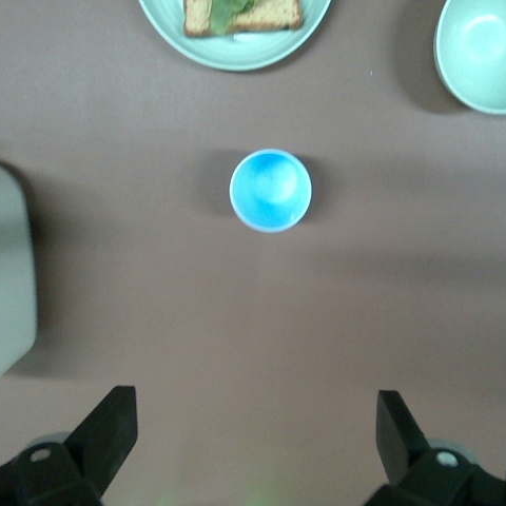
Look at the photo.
is it lined up with the light-blue cup seen at <271, 187> within 5 cm or not Nope
Given the gripper's current pointing direction, how far ahead of the fingertips is the light-blue cup seen at <271, 187>? Use centimeters. Approximately 30.7 cm
